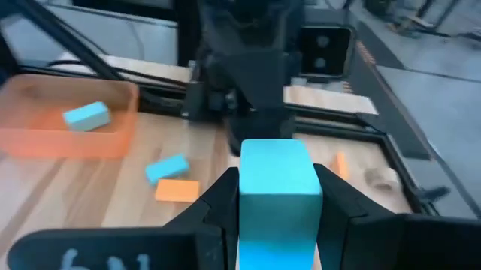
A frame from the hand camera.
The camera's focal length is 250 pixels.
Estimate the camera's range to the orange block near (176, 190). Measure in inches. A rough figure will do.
Roughly 14 inches.
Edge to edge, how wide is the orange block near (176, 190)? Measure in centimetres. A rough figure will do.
Roughly 3 centimetres.
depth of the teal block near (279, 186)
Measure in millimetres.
Roughly 87 millimetres.
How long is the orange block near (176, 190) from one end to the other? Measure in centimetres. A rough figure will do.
Roughly 6 centimetres.
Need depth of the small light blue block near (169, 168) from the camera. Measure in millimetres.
Roughly 386 millimetres.
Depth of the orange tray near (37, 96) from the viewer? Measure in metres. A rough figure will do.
Roughly 0.42 metres.
